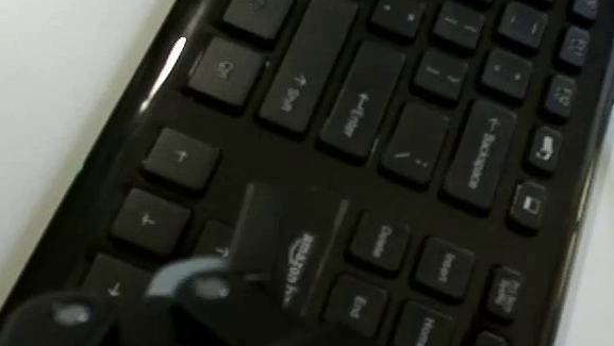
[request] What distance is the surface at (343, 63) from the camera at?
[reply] 233 millimetres.
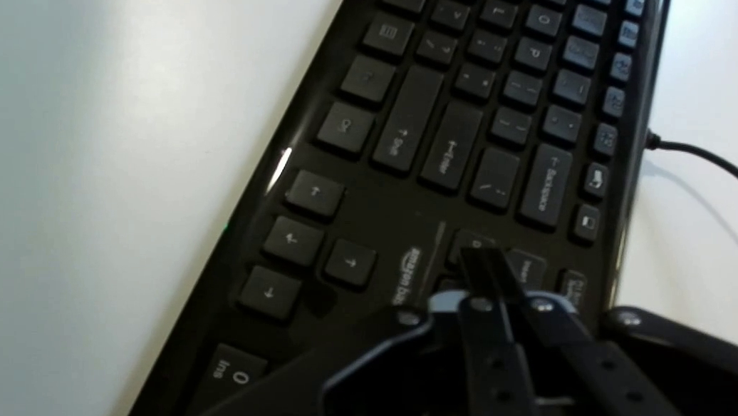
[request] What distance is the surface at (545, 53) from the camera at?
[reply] 219 millimetres.
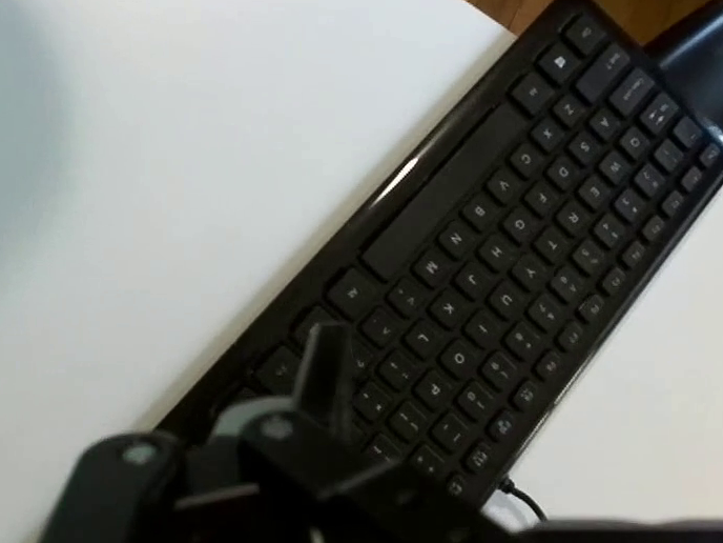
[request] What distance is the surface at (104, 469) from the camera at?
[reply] 106 millimetres.
